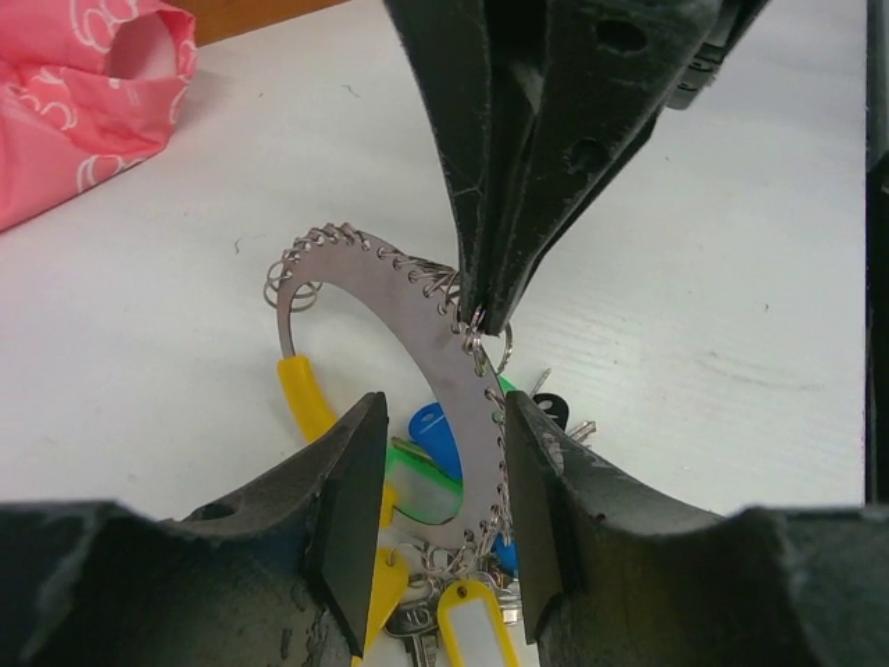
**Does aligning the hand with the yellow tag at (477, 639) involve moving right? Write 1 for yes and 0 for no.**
1

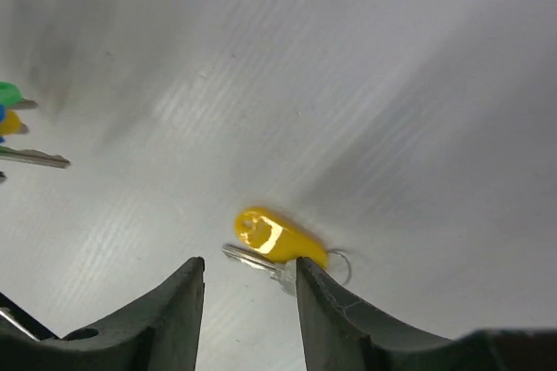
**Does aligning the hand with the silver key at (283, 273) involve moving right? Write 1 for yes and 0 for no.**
1

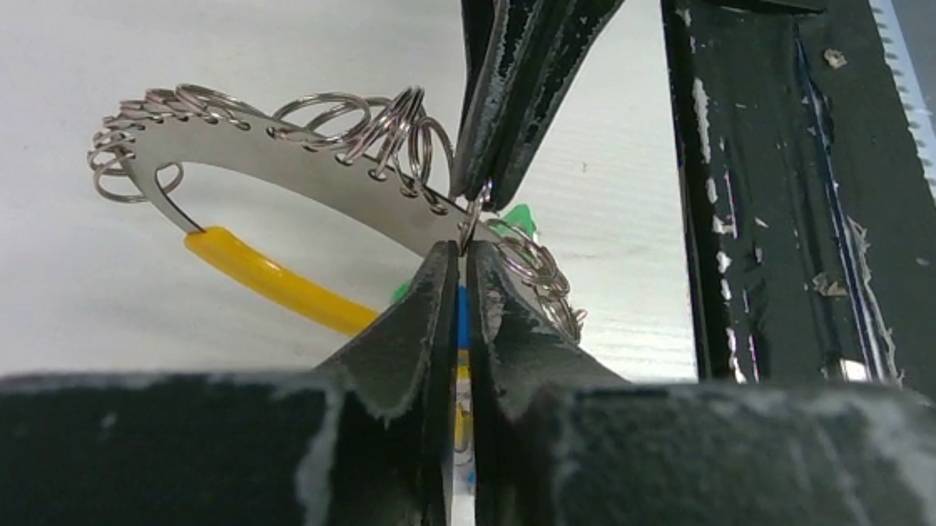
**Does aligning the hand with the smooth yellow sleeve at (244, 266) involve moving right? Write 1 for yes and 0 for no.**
0

